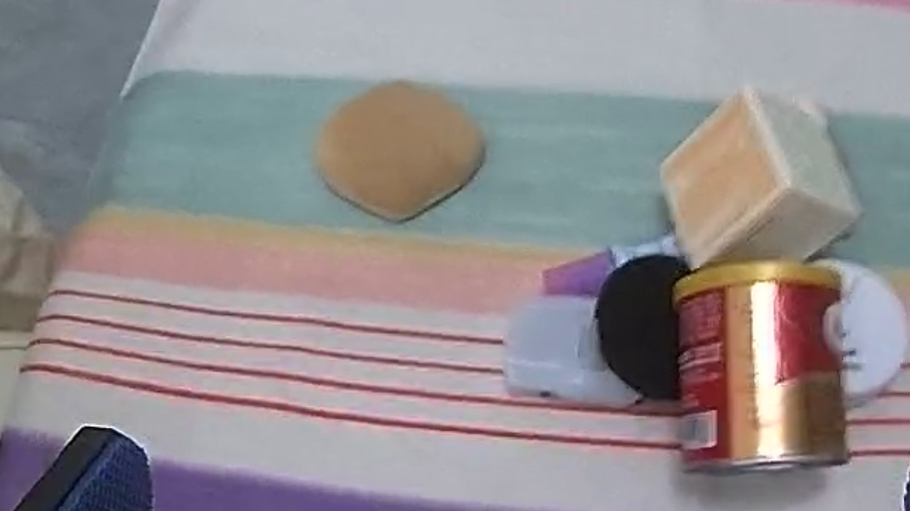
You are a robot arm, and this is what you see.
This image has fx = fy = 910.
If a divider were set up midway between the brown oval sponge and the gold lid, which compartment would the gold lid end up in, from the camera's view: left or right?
right

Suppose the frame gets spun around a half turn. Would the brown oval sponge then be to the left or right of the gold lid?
right

